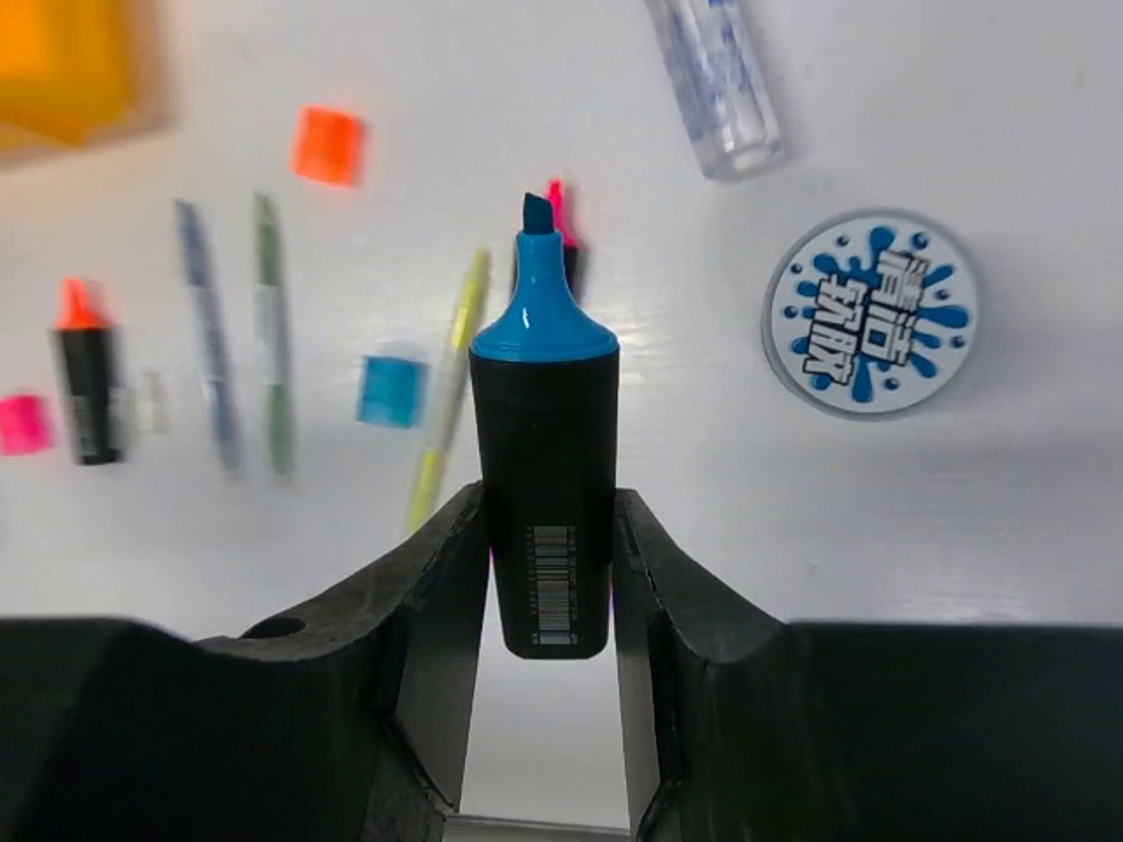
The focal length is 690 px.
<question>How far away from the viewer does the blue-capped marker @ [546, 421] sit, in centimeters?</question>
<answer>12.4cm</answer>
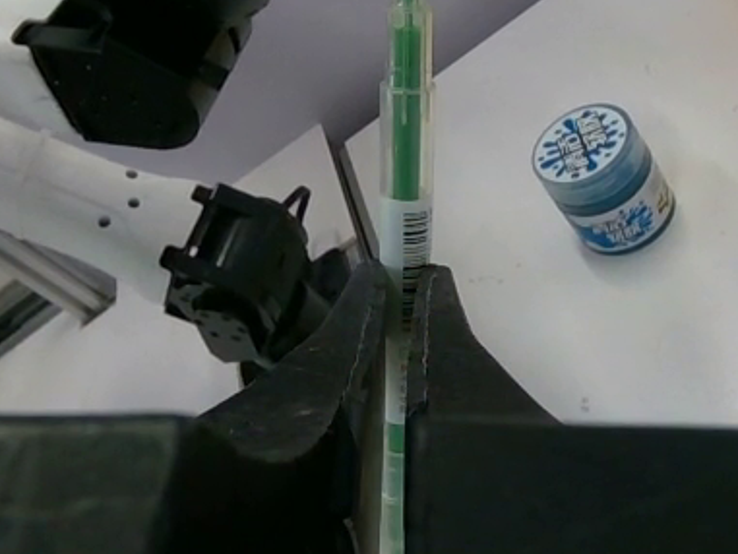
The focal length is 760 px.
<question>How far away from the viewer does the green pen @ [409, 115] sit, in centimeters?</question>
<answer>13.3cm</answer>
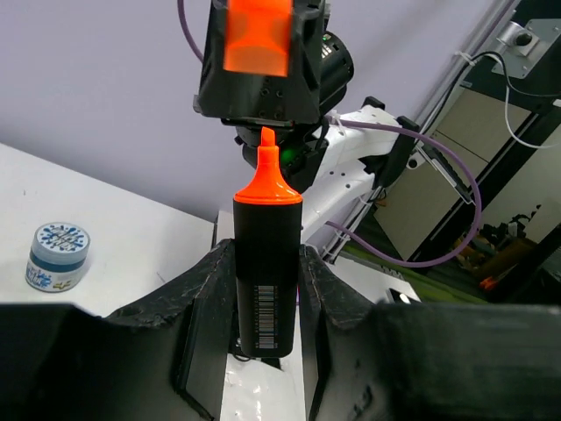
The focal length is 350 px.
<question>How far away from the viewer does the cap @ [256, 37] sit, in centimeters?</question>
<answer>14.1cm</answer>
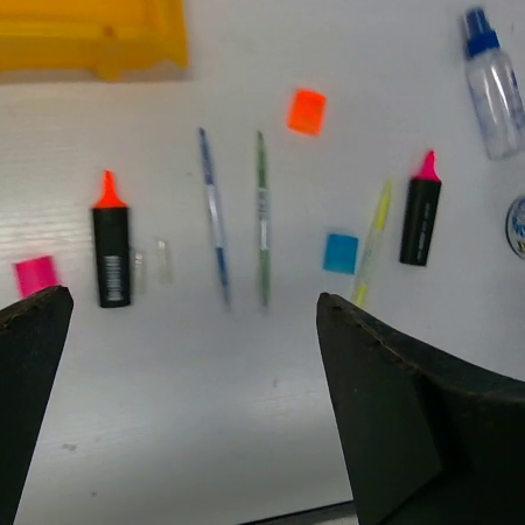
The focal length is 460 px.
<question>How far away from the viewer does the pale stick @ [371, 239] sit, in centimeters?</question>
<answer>38.4cm</answer>
